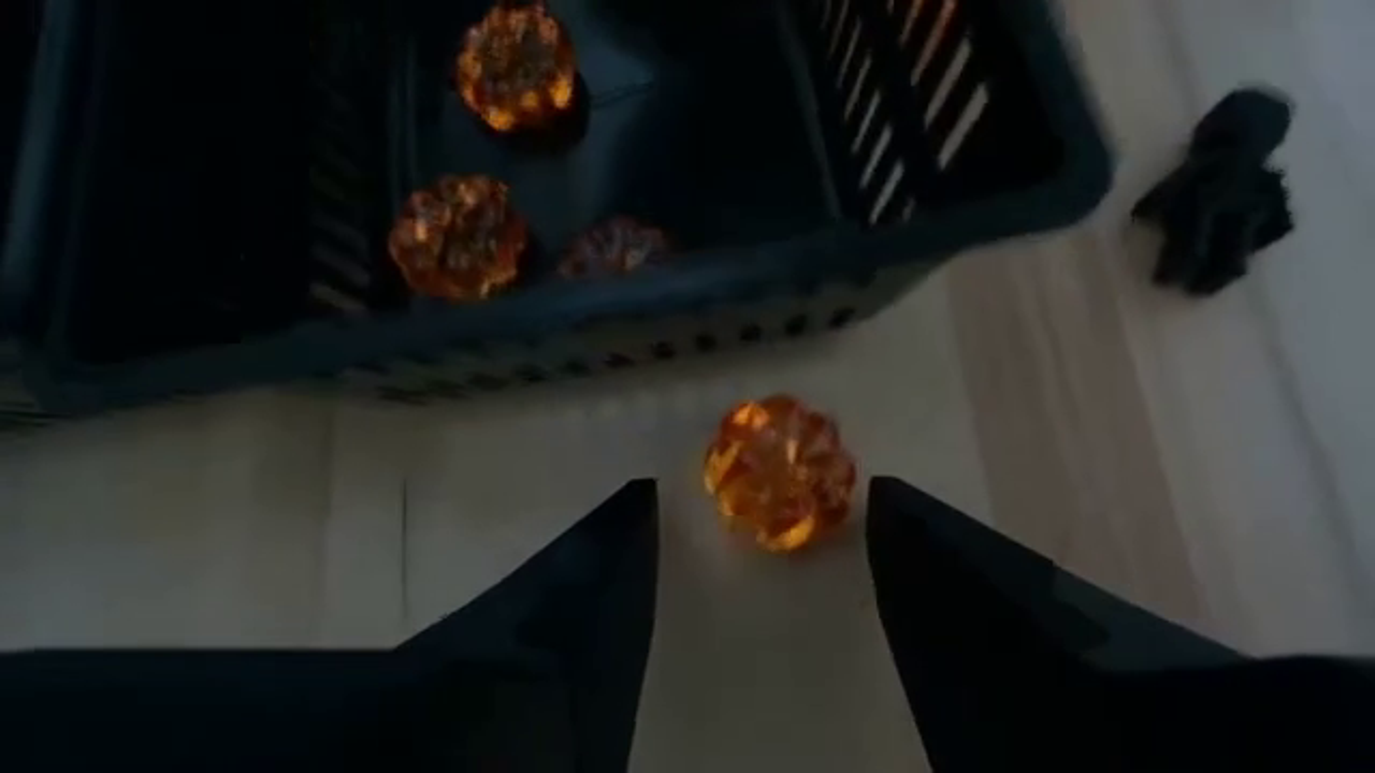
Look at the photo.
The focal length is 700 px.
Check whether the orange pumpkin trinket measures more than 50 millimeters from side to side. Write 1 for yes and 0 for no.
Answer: 0
